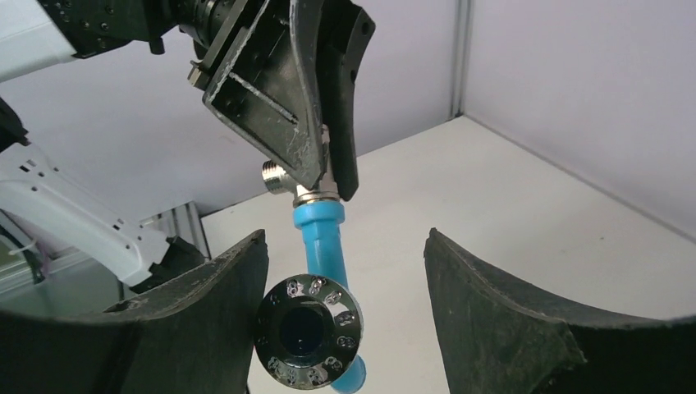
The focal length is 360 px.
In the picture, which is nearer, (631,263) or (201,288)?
(201,288)

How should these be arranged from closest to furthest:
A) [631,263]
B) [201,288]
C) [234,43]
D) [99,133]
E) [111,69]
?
[201,288], [234,43], [631,263], [111,69], [99,133]

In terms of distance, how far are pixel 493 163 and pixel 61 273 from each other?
2.955 ft

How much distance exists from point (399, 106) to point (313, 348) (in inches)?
33.81

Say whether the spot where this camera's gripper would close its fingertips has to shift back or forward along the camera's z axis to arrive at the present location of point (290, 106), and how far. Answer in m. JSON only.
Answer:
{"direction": "forward", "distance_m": 0.035}

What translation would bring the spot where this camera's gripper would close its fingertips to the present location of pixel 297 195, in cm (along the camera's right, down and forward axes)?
(-2.6, -1.8, 3.5)

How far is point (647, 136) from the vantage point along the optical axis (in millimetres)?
600

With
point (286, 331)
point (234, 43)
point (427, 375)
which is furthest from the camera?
point (427, 375)

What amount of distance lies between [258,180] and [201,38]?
2.018ft

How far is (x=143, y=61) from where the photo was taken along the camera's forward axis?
612 millimetres

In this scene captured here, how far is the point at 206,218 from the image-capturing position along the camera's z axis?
74.3cm

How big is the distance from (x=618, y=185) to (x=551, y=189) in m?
0.121

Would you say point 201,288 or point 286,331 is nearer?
point 201,288

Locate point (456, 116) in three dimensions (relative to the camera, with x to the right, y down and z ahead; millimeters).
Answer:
(299, -229, 999)

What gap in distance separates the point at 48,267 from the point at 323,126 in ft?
2.508

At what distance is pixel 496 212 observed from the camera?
0.667m

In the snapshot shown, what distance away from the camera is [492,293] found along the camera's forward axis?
84 mm

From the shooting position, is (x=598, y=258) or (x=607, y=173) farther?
(x=607, y=173)

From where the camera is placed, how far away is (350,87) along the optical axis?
0.712ft

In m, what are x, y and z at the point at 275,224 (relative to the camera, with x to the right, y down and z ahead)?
(-0.151, 0.054, 0.707)

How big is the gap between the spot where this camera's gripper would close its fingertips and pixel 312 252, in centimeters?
3.3

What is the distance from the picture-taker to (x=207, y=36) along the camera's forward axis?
23.3 cm

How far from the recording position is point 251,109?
0.196 meters

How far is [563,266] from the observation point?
55.7 centimetres

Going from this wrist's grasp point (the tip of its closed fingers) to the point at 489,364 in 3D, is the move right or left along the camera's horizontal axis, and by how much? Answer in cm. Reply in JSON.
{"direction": "right", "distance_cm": 3.4}

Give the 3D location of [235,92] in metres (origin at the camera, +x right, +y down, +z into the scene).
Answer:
(-0.064, -0.059, 0.198)

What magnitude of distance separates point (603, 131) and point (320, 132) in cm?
70.1
